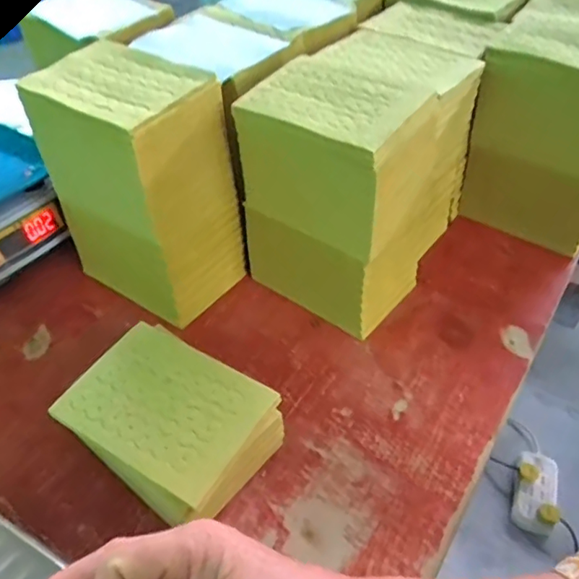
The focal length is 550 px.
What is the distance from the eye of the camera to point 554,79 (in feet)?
1.898

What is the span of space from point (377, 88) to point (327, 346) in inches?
10.46

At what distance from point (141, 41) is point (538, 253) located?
561 millimetres

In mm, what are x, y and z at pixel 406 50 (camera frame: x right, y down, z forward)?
(131, -267, 619)

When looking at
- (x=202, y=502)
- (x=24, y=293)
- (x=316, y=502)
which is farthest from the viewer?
(x=24, y=293)

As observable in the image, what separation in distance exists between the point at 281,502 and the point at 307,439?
0.065m

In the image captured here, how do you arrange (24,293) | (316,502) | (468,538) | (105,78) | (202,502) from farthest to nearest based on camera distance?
(468,538) > (24,293) > (105,78) > (316,502) > (202,502)

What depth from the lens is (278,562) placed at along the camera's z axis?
0.883ft

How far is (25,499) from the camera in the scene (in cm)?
46.9

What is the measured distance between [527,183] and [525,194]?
36mm

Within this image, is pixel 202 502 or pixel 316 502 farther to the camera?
pixel 316 502

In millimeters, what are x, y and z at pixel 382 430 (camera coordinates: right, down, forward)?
(88, 134, 527)

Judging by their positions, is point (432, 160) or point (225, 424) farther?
point (432, 160)

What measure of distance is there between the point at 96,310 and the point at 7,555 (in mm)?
305

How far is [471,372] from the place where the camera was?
58.1 centimetres

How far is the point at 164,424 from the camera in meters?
0.452

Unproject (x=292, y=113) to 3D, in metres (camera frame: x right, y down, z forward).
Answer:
(0.002, -0.159, 0.499)

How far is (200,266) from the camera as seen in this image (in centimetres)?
60.1

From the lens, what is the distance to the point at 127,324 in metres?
0.608

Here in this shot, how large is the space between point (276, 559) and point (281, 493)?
0.707 feet

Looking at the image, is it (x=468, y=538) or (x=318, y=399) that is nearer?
(x=318, y=399)

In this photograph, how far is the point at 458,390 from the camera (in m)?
0.561

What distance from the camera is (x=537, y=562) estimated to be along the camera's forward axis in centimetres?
127.5
